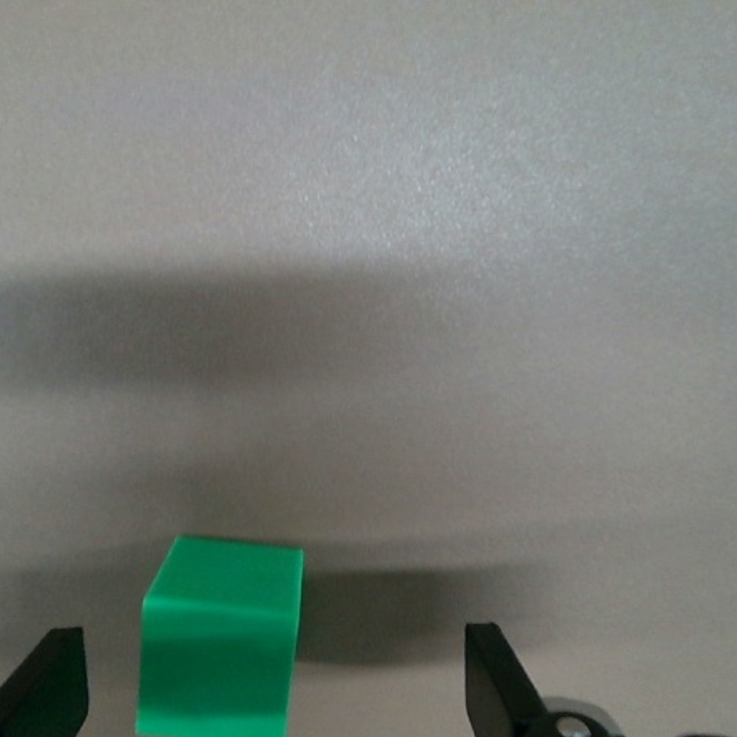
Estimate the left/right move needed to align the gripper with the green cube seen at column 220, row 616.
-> left: 1.1 cm
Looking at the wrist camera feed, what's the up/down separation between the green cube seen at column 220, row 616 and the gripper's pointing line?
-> up: 1.4 cm
